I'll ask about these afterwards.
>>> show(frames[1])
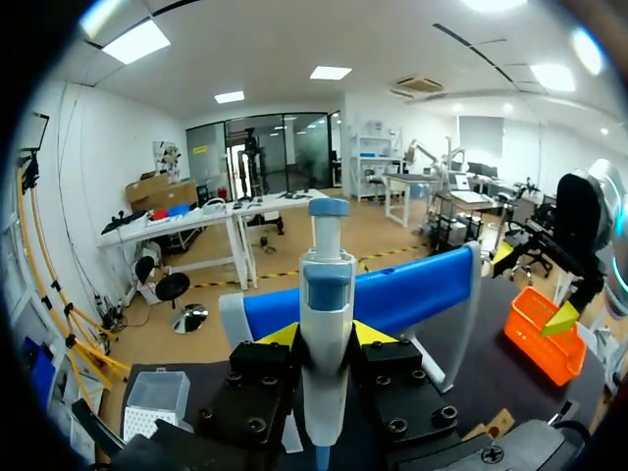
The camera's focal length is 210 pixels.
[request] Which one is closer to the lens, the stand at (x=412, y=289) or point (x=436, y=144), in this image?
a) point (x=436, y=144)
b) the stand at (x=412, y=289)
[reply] b)
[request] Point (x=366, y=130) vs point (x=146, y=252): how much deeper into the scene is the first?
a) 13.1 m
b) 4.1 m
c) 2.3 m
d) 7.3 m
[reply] c)
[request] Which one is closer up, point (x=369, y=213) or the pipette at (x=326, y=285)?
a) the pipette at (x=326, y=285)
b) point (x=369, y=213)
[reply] a)
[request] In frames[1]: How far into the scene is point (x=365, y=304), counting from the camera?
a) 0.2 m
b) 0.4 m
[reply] a)
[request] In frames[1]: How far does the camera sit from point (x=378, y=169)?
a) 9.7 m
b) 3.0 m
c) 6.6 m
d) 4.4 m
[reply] d)
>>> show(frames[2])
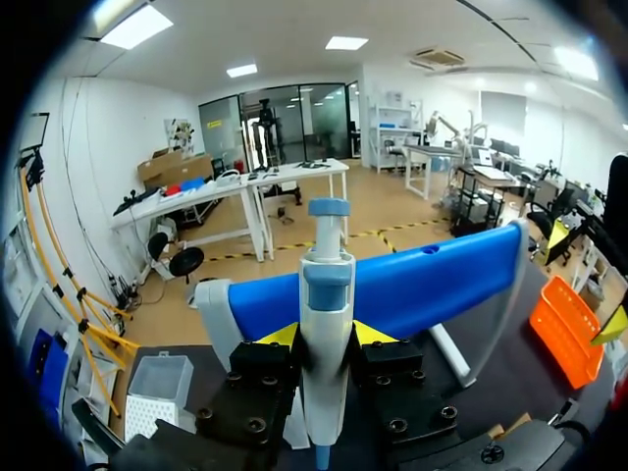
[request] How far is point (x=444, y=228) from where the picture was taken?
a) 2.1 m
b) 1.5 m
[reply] a)
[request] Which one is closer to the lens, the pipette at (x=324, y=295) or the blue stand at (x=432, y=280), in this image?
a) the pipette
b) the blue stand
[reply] a)
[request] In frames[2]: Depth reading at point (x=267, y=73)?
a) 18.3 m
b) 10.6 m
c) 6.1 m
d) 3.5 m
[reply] d)
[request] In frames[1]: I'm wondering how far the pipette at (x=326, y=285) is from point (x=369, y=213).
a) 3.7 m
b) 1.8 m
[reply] a)
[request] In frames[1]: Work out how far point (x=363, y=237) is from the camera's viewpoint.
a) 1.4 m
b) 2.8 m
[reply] b)
